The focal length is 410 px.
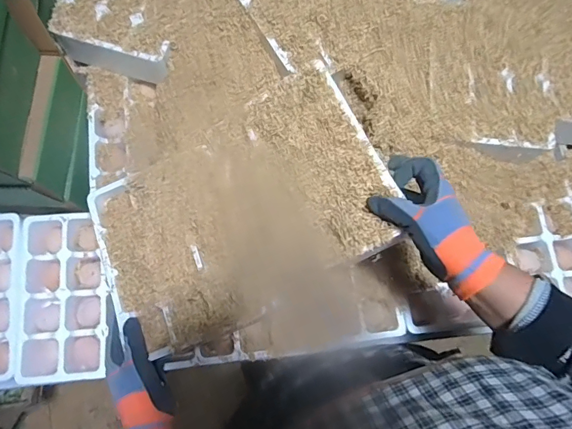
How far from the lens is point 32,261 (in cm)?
57.7

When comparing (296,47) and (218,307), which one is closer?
(218,307)

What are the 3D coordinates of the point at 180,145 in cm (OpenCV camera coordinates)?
(-16.3, -10.6, 61.1)

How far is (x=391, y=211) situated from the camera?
0.451 meters

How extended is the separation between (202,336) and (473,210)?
17.68 inches

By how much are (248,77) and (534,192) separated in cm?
49.6

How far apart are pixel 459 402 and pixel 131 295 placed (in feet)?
1.252

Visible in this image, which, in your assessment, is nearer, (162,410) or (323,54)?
(162,410)

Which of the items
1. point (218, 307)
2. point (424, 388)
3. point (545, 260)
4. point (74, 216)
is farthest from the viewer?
point (545, 260)

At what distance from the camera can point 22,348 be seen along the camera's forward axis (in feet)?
1.805

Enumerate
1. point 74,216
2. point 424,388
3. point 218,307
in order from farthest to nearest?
point 74,216 → point 218,307 → point 424,388

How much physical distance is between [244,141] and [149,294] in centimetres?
23.1

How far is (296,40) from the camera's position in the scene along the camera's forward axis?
24.75 inches

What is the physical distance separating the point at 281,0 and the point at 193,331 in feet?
1.693

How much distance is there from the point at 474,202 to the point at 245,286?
386 millimetres

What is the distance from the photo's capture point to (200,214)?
1.677ft

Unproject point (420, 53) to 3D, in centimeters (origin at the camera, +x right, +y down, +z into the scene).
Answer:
(20.4, -24.8, 64.5)

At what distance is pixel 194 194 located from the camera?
52.6 cm

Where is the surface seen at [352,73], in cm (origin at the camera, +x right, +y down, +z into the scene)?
(10.2, -22.0, 64.2)

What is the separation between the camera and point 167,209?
517mm

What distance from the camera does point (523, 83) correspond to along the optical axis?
65.5 cm

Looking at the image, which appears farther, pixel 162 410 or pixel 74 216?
pixel 74 216

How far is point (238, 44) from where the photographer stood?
0.641 m
